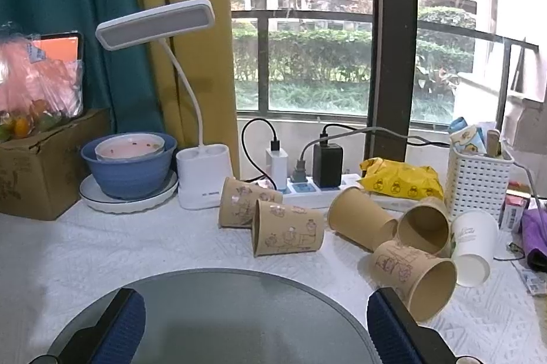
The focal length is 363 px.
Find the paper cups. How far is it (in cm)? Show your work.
Position in the image: (289, 227)
Edges: (252, 227), (323, 237)
Span in pixels = sqrt((323 - 252)^2 + (237 - 227)^2) = 72 px
Real span: about 9.1 cm
Depth = focal length * real span / span in pixels = 363 * 9.1 / 72 = 45.9 cm
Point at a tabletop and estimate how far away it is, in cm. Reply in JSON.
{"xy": [120, 245], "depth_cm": 47.8}
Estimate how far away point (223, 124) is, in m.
0.612
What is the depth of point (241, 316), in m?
0.361
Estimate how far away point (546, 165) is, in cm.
172.9
